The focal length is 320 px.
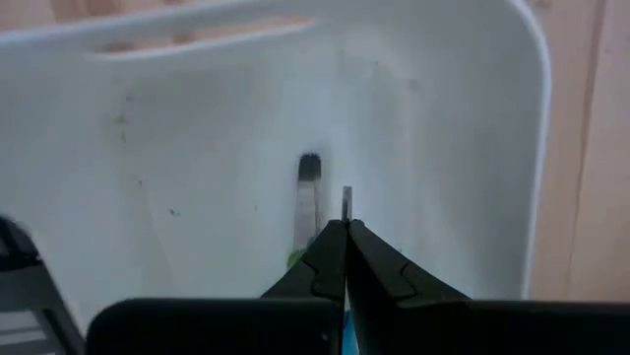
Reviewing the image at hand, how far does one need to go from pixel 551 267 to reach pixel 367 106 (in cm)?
13.7

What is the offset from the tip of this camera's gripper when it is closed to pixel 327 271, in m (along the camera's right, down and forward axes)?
(-0.008, 0.001, -0.040)

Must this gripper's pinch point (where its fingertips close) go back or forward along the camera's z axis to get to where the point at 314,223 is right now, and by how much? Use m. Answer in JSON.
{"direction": "forward", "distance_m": 0.051}

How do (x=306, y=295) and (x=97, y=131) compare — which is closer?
(x=306, y=295)

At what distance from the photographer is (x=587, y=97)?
142 mm

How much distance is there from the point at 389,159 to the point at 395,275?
9.0cm

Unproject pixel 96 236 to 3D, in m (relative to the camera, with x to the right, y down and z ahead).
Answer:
(-0.111, 0.029, 0.161)

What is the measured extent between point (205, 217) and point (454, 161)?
0.124 metres

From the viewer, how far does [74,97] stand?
0.140 metres

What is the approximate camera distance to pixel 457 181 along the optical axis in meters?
0.155

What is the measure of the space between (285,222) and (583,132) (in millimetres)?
147

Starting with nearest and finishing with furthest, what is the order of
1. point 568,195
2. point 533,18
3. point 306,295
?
1. point 306,295
2. point 533,18
3. point 568,195

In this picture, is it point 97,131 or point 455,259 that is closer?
point 97,131

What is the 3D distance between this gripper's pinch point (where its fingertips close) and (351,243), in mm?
23

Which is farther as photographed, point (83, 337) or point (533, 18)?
point (83, 337)

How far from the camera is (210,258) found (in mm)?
166

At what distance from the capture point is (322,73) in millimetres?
137

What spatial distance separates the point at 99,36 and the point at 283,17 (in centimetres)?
7.6

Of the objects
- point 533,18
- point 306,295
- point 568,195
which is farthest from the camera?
point 568,195

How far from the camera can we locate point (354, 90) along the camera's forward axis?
139 mm

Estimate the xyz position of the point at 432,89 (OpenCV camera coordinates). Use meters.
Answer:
(0.052, -0.040, 0.141)

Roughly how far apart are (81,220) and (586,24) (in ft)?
0.811

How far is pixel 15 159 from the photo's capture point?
0.148 meters

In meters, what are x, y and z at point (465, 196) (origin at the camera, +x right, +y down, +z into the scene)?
(0.075, 0.009, 0.158)

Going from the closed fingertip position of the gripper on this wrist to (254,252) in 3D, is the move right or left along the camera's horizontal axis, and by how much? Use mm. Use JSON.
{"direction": "left", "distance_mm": 42}

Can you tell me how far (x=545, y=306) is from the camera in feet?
0.115

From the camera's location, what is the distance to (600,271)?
174 mm
